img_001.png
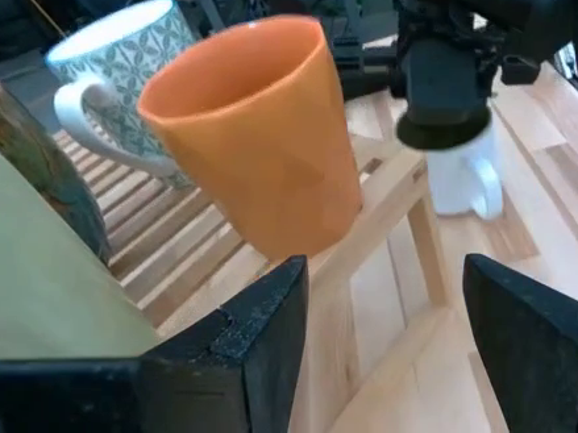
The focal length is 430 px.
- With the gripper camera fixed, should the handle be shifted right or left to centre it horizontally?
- Left.
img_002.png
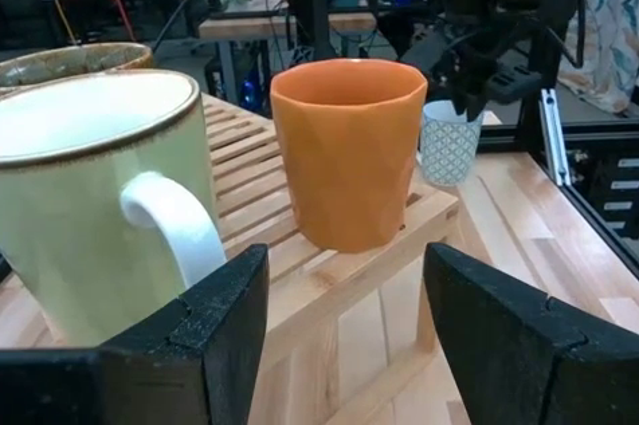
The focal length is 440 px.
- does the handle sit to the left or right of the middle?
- Left.
